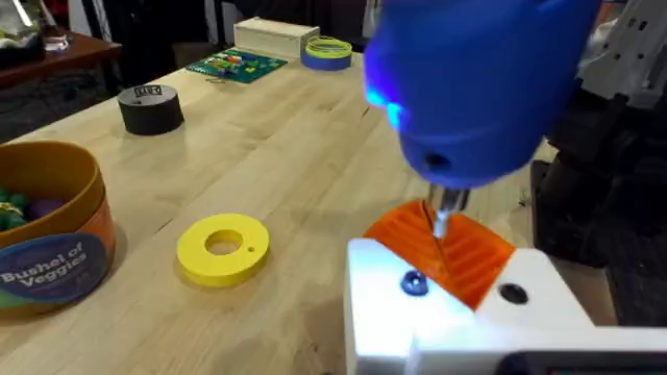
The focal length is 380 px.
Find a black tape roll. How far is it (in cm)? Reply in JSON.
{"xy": [149, 107], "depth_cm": 55.2}
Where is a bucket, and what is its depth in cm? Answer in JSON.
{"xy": [52, 245], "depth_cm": 28.0}
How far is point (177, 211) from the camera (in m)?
0.432
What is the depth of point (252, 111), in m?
0.659
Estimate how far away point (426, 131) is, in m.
0.088
